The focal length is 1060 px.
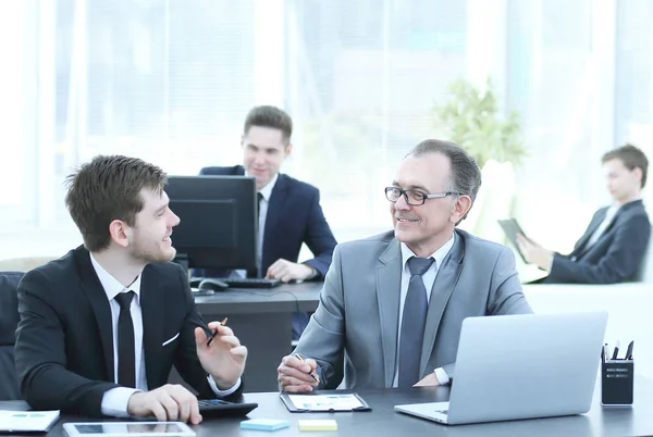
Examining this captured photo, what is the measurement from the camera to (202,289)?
445 centimetres

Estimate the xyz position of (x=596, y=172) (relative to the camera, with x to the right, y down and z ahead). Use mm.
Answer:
(1747, -299, 6816)

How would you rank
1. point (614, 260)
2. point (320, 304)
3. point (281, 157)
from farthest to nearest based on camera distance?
point (614, 260) > point (281, 157) > point (320, 304)

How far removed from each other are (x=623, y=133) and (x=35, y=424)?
5.24 metres

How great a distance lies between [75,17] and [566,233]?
3.30m

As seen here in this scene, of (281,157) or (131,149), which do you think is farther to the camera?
(131,149)

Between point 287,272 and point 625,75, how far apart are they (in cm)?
313

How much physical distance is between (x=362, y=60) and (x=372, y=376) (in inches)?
151

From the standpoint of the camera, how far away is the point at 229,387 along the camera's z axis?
2682 millimetres

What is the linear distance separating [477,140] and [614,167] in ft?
2.73

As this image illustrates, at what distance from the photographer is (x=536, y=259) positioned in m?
6.21

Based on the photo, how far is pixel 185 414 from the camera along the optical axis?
2.35m

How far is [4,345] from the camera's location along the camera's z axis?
9.38 feet

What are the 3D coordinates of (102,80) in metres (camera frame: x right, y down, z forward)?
(-1.33, -0.82, 6.27)

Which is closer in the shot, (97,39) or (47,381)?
(47,381)

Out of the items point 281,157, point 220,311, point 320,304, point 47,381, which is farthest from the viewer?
point 281,157

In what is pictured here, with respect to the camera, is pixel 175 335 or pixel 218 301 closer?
pixel 175 335

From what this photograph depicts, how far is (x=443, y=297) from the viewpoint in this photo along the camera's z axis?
3.02m

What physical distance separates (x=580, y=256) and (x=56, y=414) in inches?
178

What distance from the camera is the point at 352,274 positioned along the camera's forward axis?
10.1 ft

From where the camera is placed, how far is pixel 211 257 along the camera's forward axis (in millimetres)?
4445

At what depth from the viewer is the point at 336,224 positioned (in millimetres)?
6582

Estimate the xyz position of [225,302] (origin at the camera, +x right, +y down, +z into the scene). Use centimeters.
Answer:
(-40, 33, 417)
